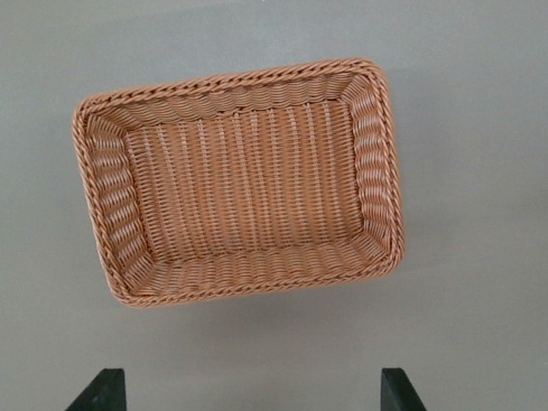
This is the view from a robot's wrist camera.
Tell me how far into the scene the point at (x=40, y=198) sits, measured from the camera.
approx. 54.0 cm

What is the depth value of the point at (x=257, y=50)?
approx. 50.9 cm

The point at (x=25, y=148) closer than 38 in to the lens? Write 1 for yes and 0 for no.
1

